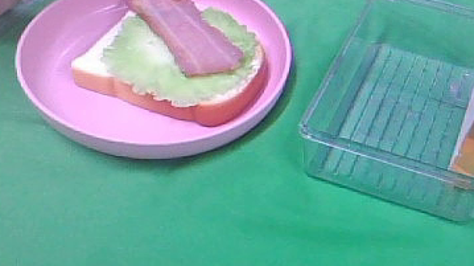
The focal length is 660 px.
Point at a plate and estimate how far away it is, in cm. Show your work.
Pixel: (104, 123)
Edge pixels: (16, 65), (289, 65)
Apparent size = 289 − 16 = 273 px
Physical size ≈ 20.2 cm
Depth = focal length × physical size ÷ apparent size = 660 × 20.2 ÷ 273 = 48.8 cm
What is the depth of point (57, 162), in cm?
46.5
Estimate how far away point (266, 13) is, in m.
0.543
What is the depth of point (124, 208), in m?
0.442
